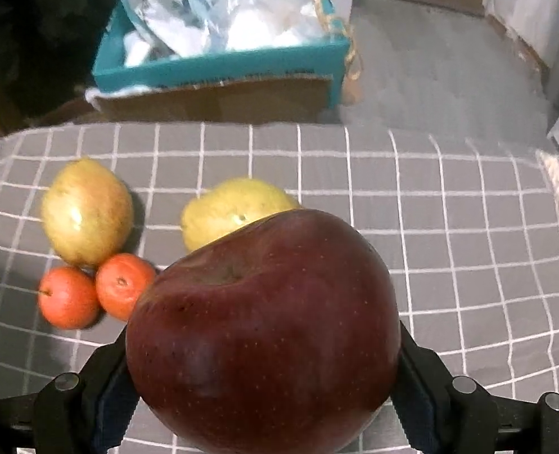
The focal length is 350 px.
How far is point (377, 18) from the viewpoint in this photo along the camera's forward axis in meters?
1.146

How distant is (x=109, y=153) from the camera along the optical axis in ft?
0.912

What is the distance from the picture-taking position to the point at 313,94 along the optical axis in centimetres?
47.3

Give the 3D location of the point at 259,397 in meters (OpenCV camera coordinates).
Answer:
(-0.004, 0.033, 0.061)

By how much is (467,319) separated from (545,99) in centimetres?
128.2

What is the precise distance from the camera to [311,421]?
64 millimetres

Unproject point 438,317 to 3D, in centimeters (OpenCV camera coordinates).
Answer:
(11.8, 6.6, 23.2)

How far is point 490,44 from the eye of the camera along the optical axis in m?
1.136

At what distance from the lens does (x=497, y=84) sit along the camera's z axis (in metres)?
0.981

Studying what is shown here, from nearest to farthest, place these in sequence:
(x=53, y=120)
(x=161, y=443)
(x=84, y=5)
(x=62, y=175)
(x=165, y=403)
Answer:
(x=165, y=403), (x=161, y=443), (x=62, y=175), (x=84, y=5), (x=53, y=120)

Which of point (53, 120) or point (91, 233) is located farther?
point (53, 120)

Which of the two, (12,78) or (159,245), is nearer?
(159,245)

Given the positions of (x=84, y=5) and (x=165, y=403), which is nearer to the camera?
(x=165, y=403)

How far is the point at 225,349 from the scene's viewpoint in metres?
0.061

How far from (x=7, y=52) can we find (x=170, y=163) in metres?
0.470

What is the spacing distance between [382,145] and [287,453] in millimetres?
257

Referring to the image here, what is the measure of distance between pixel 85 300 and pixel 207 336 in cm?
18.0

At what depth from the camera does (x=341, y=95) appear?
19.79 inches

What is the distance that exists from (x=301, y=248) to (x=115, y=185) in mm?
191

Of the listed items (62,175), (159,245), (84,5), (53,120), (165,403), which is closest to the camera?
(165,403)

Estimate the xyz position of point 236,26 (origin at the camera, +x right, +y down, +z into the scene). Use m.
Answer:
(-0.057, -0.277, 0.421)

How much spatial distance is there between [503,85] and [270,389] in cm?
134.1

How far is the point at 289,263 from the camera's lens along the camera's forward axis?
7.0 centimetres
